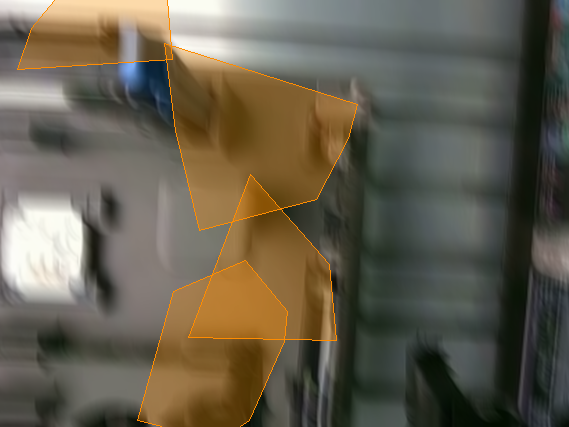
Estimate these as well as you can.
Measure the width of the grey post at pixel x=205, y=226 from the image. around 0.03 m
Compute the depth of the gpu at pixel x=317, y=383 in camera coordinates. around 0.24 m
